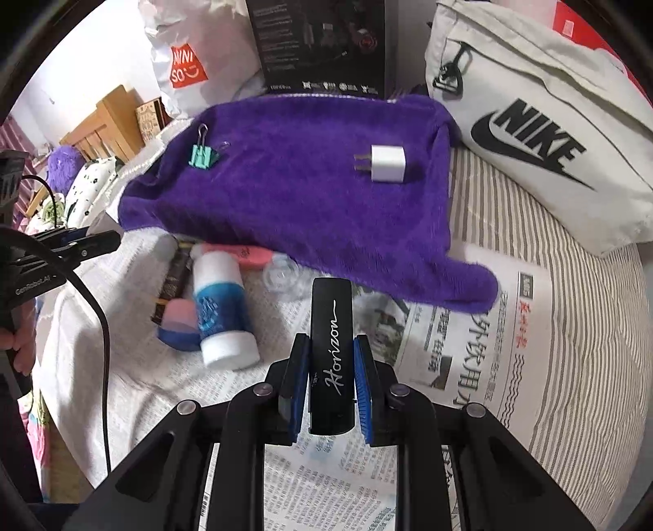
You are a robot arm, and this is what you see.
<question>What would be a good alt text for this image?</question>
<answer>A robotic gripper grasping a small black item over a cluttered, newspaper-covered bed.</answer>
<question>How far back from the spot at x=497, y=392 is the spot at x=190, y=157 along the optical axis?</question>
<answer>Roughly 5.7 inches</answer>
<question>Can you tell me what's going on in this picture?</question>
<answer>A black two-fingered gripper holds a dark object with white lettering above a bed spread with newspaper, a cloth, bags and various small items.</answer>
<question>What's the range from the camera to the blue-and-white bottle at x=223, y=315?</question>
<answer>Roughly 5.4 inches</answer>
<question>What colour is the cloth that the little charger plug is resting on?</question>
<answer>Purple</answer>
